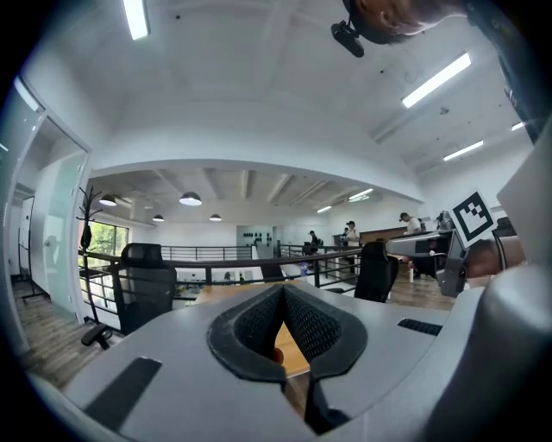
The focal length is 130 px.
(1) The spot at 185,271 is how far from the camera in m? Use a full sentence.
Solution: The distance from the camera to the spot at 185,271 is 4.64 m.
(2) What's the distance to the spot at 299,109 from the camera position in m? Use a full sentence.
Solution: In this image, the depth of the spot at 299,109 is roughly 1.92 m.
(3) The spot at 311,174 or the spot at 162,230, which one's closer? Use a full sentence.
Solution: Between the spot at 162,230 and the spot at 311,174, the lens is nearest to the spot at 311,174.
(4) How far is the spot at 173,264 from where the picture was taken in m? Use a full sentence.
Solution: In this image, the depth of the spot at 173,264 is roughly 1.10 m.
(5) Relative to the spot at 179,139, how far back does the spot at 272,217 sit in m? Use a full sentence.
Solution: The offset in depth of the spot at 272,217 relative to the spot at 179,139 is 5.22 m.
